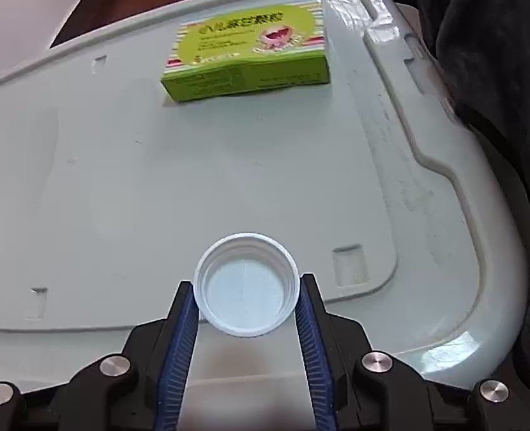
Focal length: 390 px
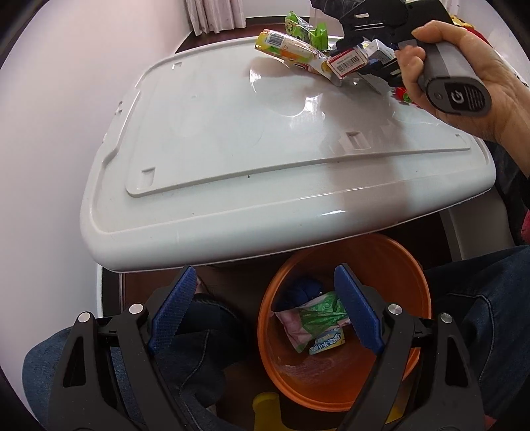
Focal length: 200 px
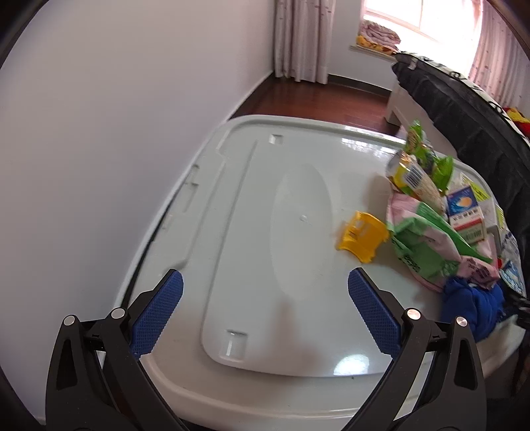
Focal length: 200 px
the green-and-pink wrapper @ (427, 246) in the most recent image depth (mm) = 140
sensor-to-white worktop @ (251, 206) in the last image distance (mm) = 244
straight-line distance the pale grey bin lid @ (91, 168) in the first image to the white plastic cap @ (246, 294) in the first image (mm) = 223
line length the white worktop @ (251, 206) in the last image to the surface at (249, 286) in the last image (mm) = 98
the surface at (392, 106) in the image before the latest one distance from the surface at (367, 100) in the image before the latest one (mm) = 45
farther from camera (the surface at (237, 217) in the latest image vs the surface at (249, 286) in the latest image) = surface at (237, 217) in the latest image
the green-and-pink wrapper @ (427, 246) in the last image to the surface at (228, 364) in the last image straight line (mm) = 206
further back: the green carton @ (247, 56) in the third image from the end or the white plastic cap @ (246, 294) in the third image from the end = green carton
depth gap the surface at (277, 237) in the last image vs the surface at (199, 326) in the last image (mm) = 59
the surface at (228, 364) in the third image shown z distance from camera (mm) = 142
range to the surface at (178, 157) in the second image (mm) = 193
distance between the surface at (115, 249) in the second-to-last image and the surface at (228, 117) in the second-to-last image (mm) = 187
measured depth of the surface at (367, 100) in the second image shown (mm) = 228
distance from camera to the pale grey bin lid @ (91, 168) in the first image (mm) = 290
